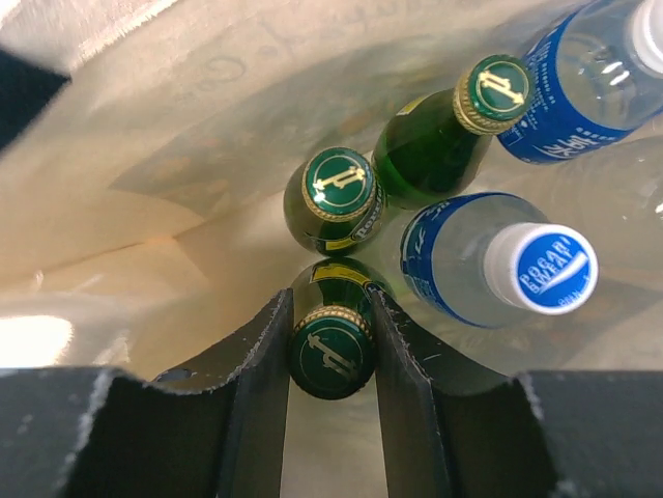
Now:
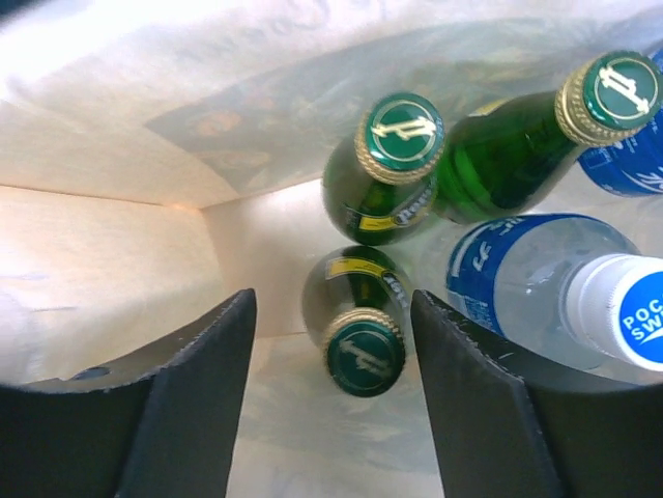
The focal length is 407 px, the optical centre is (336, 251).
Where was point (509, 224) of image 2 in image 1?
[439, 209]
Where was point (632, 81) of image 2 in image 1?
[506, 79]
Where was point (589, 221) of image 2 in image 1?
[503, 197]
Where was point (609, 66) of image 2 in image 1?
[486, 70]
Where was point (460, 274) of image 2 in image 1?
[407, 258]
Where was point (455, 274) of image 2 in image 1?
[404, 259]
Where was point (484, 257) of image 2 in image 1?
[421, 241]
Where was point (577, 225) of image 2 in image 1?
[492, 202]
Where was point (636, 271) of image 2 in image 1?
[528, 237]
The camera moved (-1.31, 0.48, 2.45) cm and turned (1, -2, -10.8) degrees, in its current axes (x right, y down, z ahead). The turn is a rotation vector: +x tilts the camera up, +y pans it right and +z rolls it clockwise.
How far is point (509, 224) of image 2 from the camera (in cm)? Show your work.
Match in image 1: (439, 209)
Lens distortion: small
Without the rotation = (439, 209) rotated by (-1, 2, 10.8) degrees = (459, 237)
Shift in x = 459 - 509 = -50 px
Pixels from centre = 459 - 336 = 123 px
Depth = (focal length * move right - pixels from centre * move ahead) / shift = (407 * (-1.31) - 123 * 2.45) / (-50) = (-533.17 - 301.35) / (-50) = -834.52 / (-50) = 16.7 cm
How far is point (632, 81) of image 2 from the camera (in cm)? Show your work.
Match in image 1: (506, 79)
Lens distortion: small
Without the rotation = (506, 79) rotated by (-1, 2, 10.8) degrees = (551, 121)
Shift in x = 551 - 632 = -81 px
Pixels from centre = 551 - 336 = 215 px
Depth = (focal length * move right - pixels from centre * move ahead) / shift = (407 * (-1.31) - 215 * 2.45) / (-81) = (-533.17 - 526.75) / (-81) = -1059.92 / (-81) = 13.1 cm
